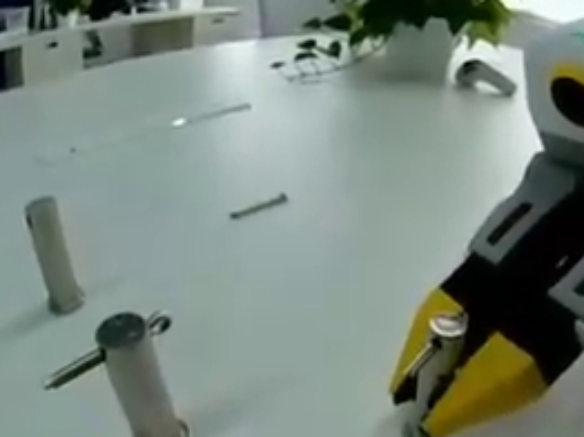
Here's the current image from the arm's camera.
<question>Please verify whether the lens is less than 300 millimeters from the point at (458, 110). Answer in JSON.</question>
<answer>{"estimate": false}</answer>
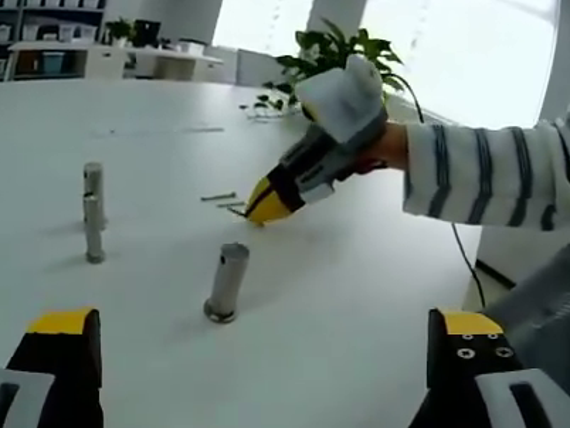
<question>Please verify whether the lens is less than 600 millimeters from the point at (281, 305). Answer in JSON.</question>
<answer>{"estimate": true}</answer>
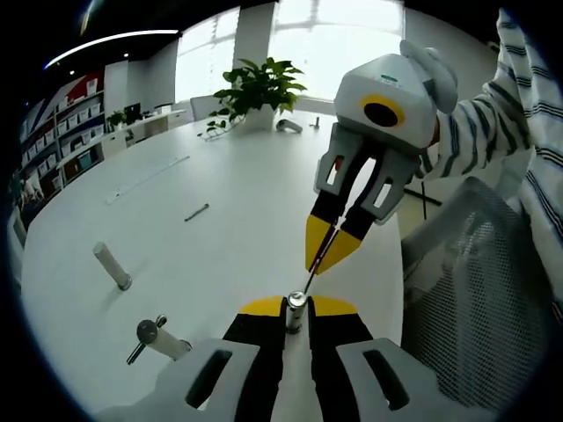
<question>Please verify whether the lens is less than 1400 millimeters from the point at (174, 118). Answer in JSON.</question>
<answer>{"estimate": false}</answer>
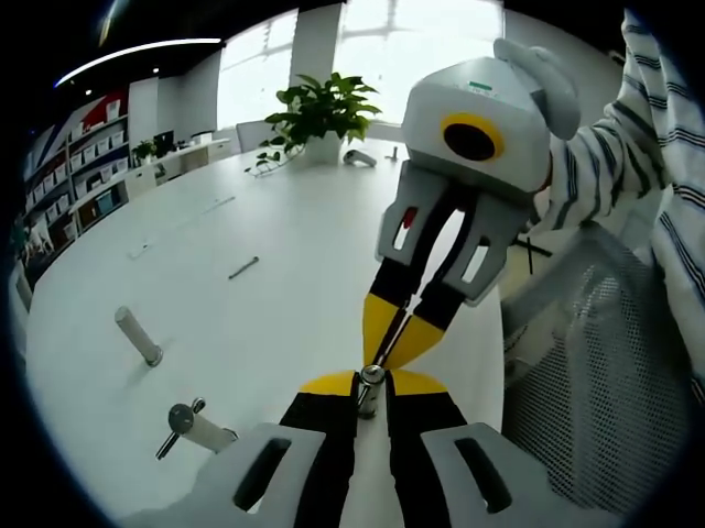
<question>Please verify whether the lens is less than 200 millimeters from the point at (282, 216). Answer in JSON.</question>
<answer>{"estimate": false}</answer>
